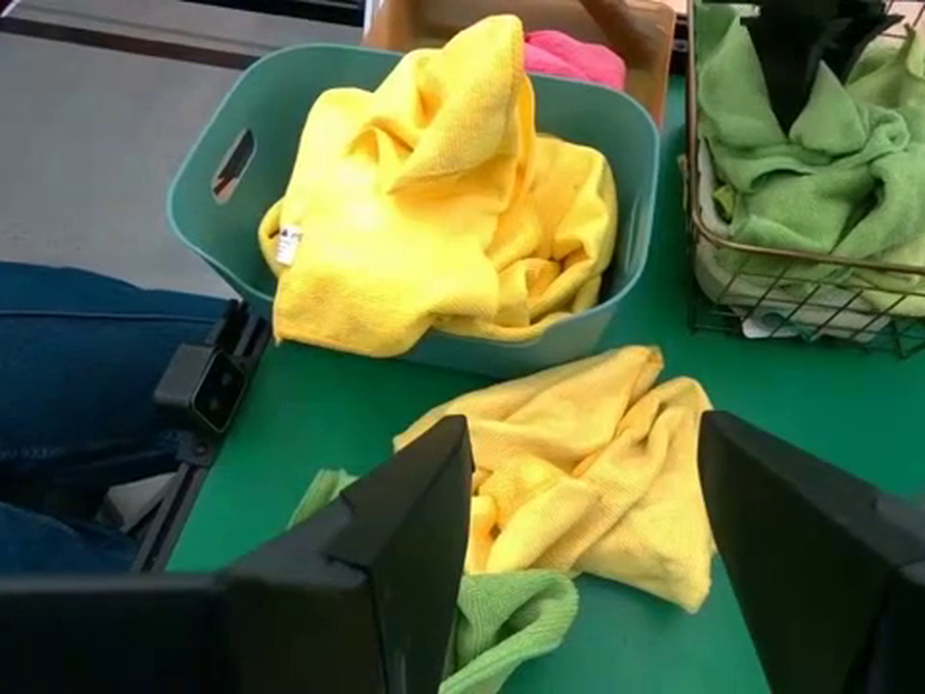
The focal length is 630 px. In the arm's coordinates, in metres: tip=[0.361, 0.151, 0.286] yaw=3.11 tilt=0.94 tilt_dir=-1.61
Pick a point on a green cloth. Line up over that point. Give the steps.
Green cloth: at (517, 606)
Going straight down, the gripper lands at: (539, 638)
Offset right in the image ~ -0.010 m
Offset up in the image ~ 0.015 m
Image right, in the arm's axes = (cos(yaw), sin(yaw)) = (cos(3.11), sin(3.11)) = (-1.000, 0.032)
Image up, in the arm's axes = (-sin(yaw), cos(yaw)) = (-0.032, -1.000)
Move = offset right * image right + offset up * image up = -0.010 * (-1.000, 0.032) + 0.015 * (-0.032, -1.000) = (0.010, -0.015) m
New position = tip + move = (0.361, 0.151) + (0.010, -0.015) = (0.371, 0.136) m
Distance to move = sqrt(0.010**2 + (-0.015)**2) = 0.018 m
Lined up already (within 0.02 m)? 0.018 < 0.02, so yes
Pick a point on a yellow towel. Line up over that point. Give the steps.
Yellow towel: at (440, 222)
Going straight down, the gripper lands at: (539, 638)
Offset right in the image ~ -0.053 m
Offset up in the image ~ 0.197 m
Image right, in the arm's axes = (cos(yaw), sin(yaw)) = (cos(3.11), sin(3.11)) = (-1.000, 0.032)
Image up, in the arm's axes = (-sin(yaw), cos(yaw)) = (-0.032, -1.000)
Move = offset right * image right + offset up * image up = -0.053 * (-1.000, 0.032) + 0.197 * (-0.032, -1.000) = (0.047, -0.199) m
New position = tip + move = (0.361, 0.151) + (0.047, -0.199) = (0.408, -0.048) m
Distance to move = sqrt(0.047**2 + (-0.199)**2) = 0.204 m
Lined up already (within 0.02 m)? 0.204 >= 0.02, so no
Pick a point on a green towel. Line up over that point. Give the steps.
Green towel: at (843, 186)
Going straight down, the gripper lands at: (539, 638)
Offset right in the image ~ 0.180 m
Offset up in the image ~ 0.235 m
Image right, in the arm's axes = (cos(yaw), sin(yaw)) = (cos(3.11), sin(3.11)) = (-1.000, 0.032)
Image up, in the arm's axes = (-sin(yaw), cos(yaw)) = (-0.032, -1.000)
Move = offset right * image right + offset up * image up = 0.180 * (-1.000, 0.032) + 0.235 * (-0.032, -1.000) = (-0.188, -0.229) m
New position = tip + move = (0.361, 0.151) + (-0.188, -0.229) = (0.173, -0.078) m
Distance to move = sqrt((-0.188)**2 + (-0.229)**2) = 0.296 m
Lined up already (within 0.02 m)? 0.296 >= 0.02, so no
